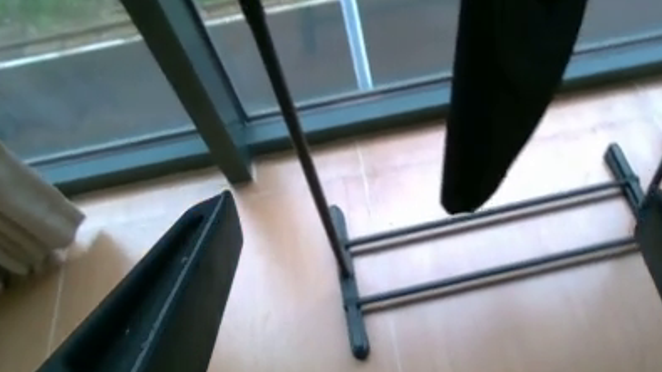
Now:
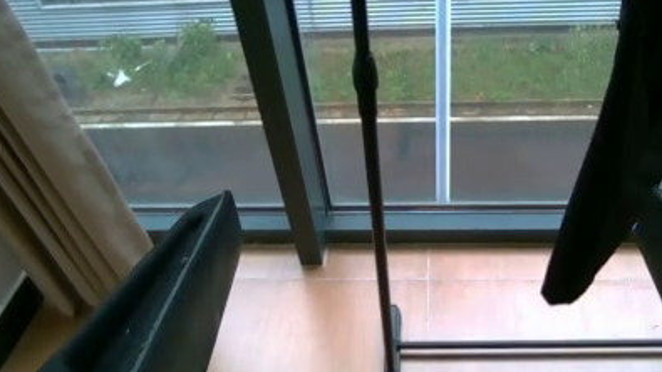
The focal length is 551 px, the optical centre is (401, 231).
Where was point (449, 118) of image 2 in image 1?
out of view
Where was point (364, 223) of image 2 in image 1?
[284, 129]
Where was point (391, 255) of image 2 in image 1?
[318, 156]
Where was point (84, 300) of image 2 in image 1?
[10, 271]
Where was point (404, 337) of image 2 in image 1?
[351, 235]
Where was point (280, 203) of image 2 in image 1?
[191, 126]
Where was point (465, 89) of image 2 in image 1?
out of view
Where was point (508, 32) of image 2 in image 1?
out of view
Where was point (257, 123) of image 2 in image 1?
[140, 42]
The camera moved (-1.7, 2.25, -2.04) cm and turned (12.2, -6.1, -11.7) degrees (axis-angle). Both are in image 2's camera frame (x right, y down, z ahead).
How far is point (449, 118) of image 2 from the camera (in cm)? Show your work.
In image 1: out of view, so can't triangulate
Estimated depth: about 130.2 cm
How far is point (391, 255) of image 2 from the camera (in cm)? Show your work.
In image 1: (318, 156)
Lens distortion: small
Without the rotation = (318, 156) rotated by (-12.2, 6.1, 11.7) degrees = (382, 264)
Shift in x = 382 - 391 = -9 px, too small to triangulate
Estimated depth: about 143.7 cm
